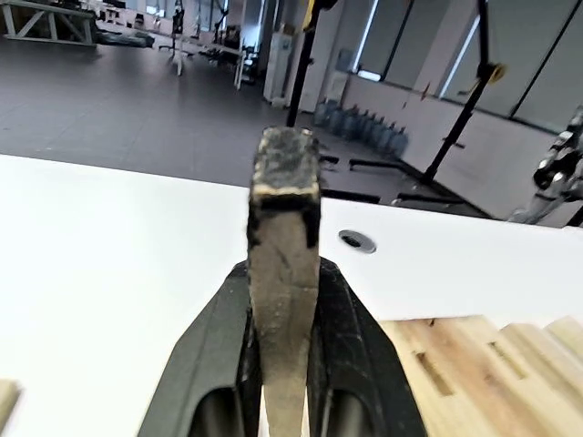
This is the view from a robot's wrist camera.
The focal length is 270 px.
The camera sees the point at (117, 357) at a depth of 7.9 in.
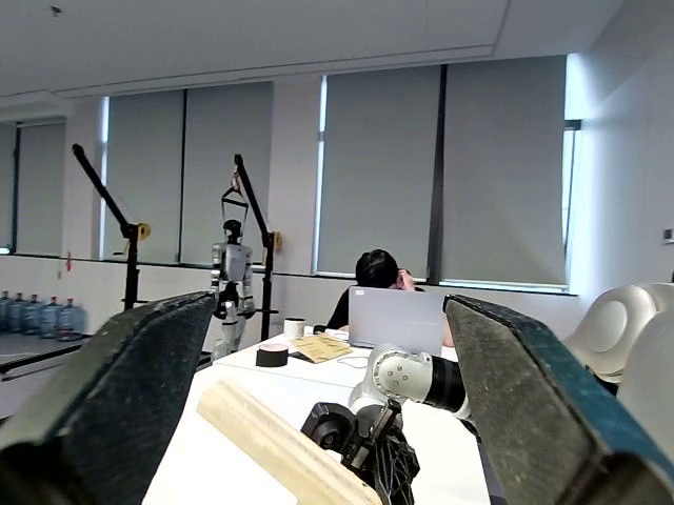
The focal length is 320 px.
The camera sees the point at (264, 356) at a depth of 35.1 in.
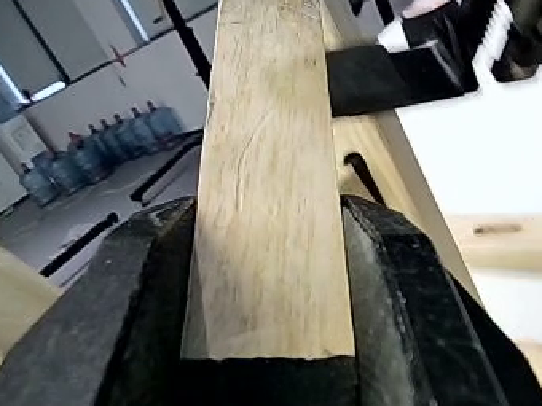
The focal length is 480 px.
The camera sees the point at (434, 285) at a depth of 2.6 in.
